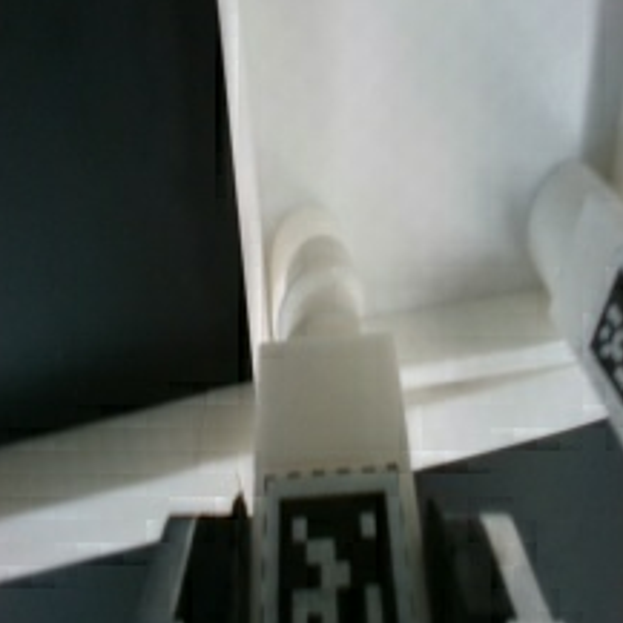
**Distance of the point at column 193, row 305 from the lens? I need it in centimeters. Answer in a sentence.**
The range from the camera to the point at column 193, row 305 is 20.7 centimeters.

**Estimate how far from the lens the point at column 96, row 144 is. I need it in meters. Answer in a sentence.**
The estimated depth of the point at column 96, row 144 from the camera is 0.183 meters.

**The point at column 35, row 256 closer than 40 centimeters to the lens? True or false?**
true

